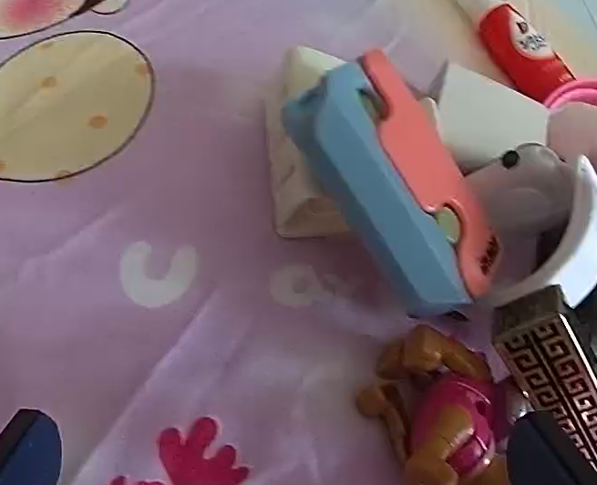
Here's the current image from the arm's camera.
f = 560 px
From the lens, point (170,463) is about 13 centimeters away.
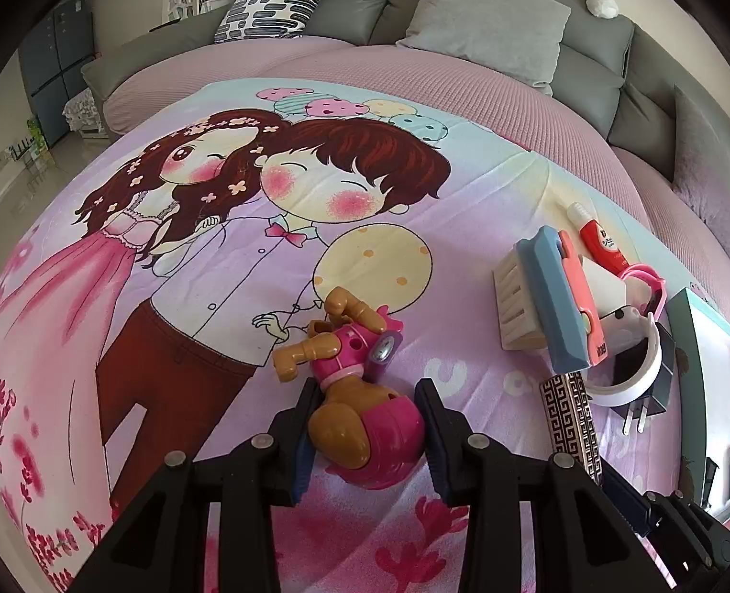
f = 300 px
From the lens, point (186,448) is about 10 centimeters away.
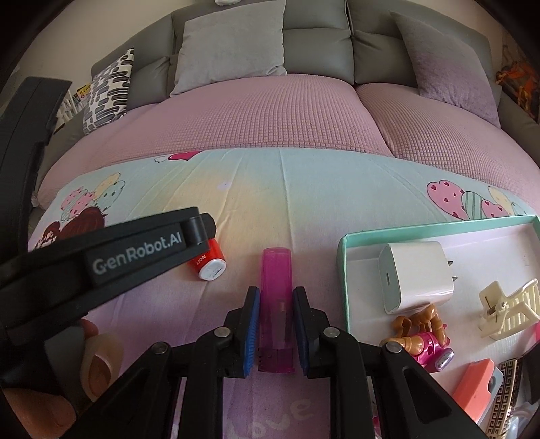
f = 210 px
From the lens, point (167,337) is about 12 centimeters away.
